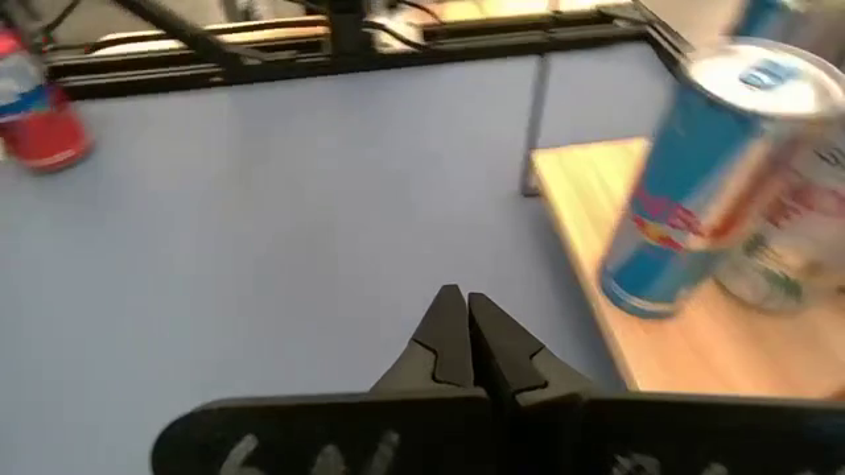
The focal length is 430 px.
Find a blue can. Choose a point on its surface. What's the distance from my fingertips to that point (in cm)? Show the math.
Where the fingertips would meet: at (469, 313), depth ≈ 10.9 cm
Blue can: at (761, 93), depth ≈ 15.0 cm
Ahead = object depth - fingertip depth = 15.0 - 10.9 = 4.1 cm
Right of the fingertips ≈ 10.8 cm
Down from the fingertips ≈ -7.1 cm
Distance = √(ahead² + right² + down²) = √(4.1² + 10.8² + (-7.1)²) = 13.6 cm
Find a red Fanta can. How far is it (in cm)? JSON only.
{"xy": [42, 131], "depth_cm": 38.6}
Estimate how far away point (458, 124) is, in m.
0.444
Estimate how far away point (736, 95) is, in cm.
15.0
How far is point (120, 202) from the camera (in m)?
0.386
